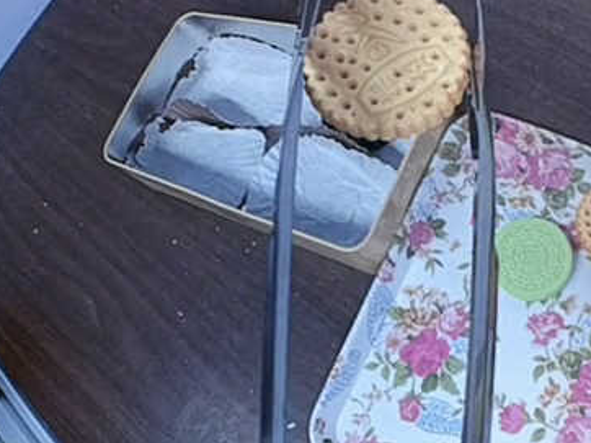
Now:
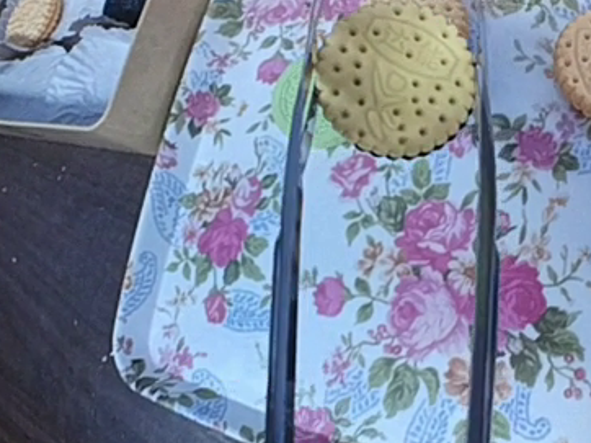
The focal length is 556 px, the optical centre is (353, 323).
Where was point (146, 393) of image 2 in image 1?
out of view
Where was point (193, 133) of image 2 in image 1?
[408, 255]
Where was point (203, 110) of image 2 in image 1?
[419, 237]
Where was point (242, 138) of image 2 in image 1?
[453, 271]
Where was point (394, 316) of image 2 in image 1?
[559, 441]
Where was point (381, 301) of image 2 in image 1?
[552, 428]
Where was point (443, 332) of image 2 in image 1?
out of view
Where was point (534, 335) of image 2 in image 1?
out of view
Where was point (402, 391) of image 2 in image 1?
out of view
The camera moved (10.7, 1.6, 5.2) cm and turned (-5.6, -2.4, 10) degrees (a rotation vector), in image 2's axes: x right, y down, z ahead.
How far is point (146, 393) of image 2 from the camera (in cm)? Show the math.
Same point in image 1: out of view, so can't triangulate
Depth by eye ≈ 23.2 cm
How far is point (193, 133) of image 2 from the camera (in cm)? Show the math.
Same point in image 1: (408, 255)
Lens distortion: too large to triangulate
Depth by eye ≈ 23.9 cm
